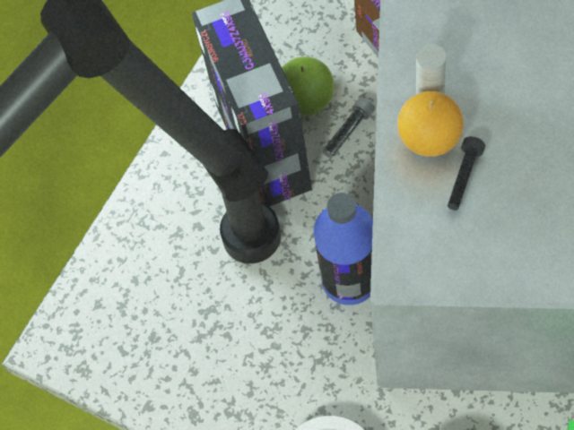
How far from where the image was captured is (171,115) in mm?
1208

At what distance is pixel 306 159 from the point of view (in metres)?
1.501

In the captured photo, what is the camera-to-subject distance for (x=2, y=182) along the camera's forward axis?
105.98 inches

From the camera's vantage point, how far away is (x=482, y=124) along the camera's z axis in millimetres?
1315

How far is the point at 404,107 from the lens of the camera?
1.279m

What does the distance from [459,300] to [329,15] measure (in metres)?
0.576

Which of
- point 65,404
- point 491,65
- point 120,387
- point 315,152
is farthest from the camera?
point 65,404

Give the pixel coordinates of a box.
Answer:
(255, 95)

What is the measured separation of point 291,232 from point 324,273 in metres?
0.113

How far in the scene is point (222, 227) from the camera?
4.978ft

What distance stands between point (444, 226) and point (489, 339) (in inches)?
4.99

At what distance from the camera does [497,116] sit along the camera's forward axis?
1.318 metres

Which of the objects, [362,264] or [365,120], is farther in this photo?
[365,120]

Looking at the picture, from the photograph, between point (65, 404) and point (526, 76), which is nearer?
point (526, 76)

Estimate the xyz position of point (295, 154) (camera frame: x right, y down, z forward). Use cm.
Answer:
(1.0, -6.9, 148.1)

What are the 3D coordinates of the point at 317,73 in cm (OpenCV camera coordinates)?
(3.6, -17.1, 156.6)

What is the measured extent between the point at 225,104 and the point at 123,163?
1.232 meters

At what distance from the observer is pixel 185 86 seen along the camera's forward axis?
5.424 ft
